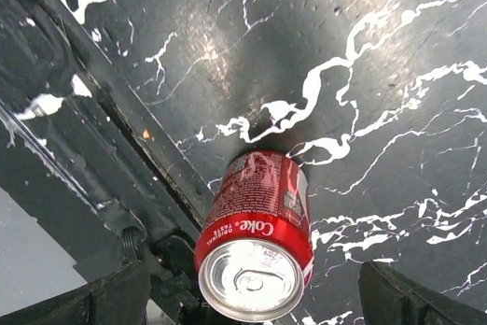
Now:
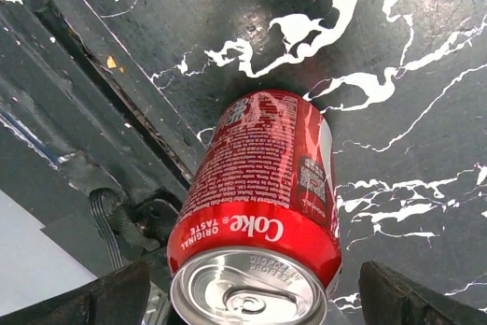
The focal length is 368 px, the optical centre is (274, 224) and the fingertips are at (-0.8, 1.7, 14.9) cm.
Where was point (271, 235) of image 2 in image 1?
[266, 232]
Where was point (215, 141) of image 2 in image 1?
[224, 183]
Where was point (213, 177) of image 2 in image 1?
[226, 202]
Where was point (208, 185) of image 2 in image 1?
[223, 206]
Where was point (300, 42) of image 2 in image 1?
[282, 119]
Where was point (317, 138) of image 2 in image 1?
[296, 180]
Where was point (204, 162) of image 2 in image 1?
[218, 196]
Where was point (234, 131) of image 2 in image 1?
[238, 175]
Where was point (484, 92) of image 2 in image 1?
[412, 150]
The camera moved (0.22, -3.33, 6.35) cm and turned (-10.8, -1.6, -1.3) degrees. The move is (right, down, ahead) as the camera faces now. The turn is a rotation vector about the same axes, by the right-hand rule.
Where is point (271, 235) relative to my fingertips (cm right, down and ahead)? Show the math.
Same point in image 1: (266, 232)
Lens distortion: small
Without the rotation = (266, 232) rotated by (10.8, 1.6, 1.3) degrees = (277, 162)
Shift in y = 162 - 235 = -73 px
Pixels from centre = 162 - 224 = -62 px
Depth = (focal length × move down - pixels from centre × move ahead) / shift = (368 × (-3.33) - (-62) × 6.35) / (-73) = (-1225.44 - (-393.7)) / (-73) = -831.74 / (-73) = 11.4 cm
Right of the camera = (x - centre x) × depth / focal length = (271 - 274) × 11.4 / 368 = -0.1 cm
Down from the camera = (y - centre y) × depth / focal length = (235 - 224) × 11.4 / 368 = 0.3 cm
Offset = (right, down, depth) - fingertips = (-0.1, 0.3, 11.4) - (-0.8, 1.7, 14.9) = (0.7, -1.4, -3.5) cm
Between the fingers? no
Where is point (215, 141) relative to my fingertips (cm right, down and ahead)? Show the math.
Same point in image 1: (224, 183)
Lens distortion: small
Without the rotation = (224, 183) rotated by (10.8, 1.6, 1.3) degrees = (234, 110)
Shift in y = 110 - 141 = -31 px
Pixels from centre = 110 - 224 = -114 px
Depth = (focal length × move down - pixels from centre × move ahead) / shift = (368 × (-3.33) - (-114) × 6.35) / (-31) = (-1225.44 - (-723.9)) / (-31) = -501.54 / (-31) = 16.2 cm
Right of the camera = (x - centre x) × depth / focal length = (215 - 274) × 16.2 / 368 = -2.6 cm
Down from the camera = (y - centre y) × depth / focal length = (141 - 224) × 16.2 / 368 = -3.7 cm
Offset = (right, down, depth) - fingertips = (-2.6, -3.7, 16.2) - (-0.8, 1.7, 14.9) = (-1.8, -5.4, 1.3) cm
Between the fingers? no
